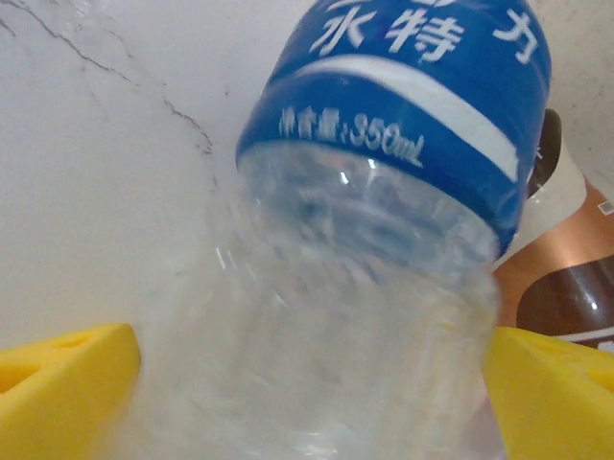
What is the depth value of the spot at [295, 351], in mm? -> Approximately 108 mm.
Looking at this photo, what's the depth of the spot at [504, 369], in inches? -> About 3.4 in.
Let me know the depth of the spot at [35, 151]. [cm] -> Somewhere near 8.8 cm.
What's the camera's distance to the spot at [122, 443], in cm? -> Maybe 8.9 cm.
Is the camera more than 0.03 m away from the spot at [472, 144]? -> Yes
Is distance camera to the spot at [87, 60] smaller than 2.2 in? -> No
